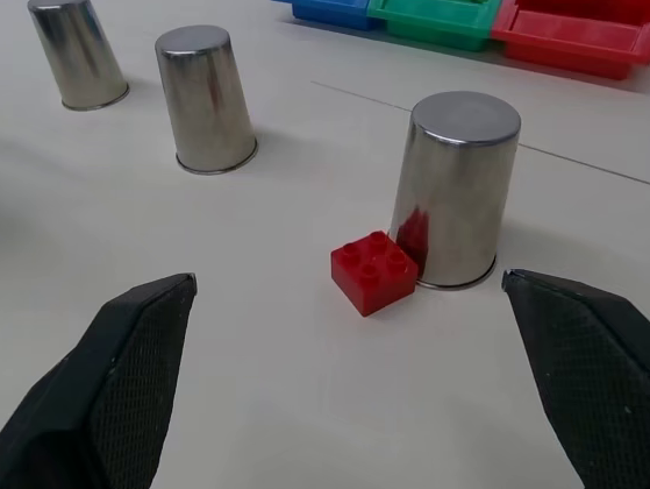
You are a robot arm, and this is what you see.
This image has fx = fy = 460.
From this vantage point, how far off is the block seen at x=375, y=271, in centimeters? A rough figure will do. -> The depth of the block seen at x=375, y=271 is 22 cm.
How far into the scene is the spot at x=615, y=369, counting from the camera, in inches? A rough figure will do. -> Relative to the camera, the spot at x=615, y=369 sits at a depth of 3 in.
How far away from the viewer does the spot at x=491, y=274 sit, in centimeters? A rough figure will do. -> The distance between the lens and the spot at x=491, y=274 is 24 cm.
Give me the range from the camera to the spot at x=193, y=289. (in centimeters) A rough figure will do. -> In this image, the depth of the spot at x=193, y=289 is roughly 10 cm.
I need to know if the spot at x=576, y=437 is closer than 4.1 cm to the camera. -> no
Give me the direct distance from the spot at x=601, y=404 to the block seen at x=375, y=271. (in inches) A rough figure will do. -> The block seen at x=375, y=271 lies at a distance from the spot at x=601, y=404 of about 6 in.
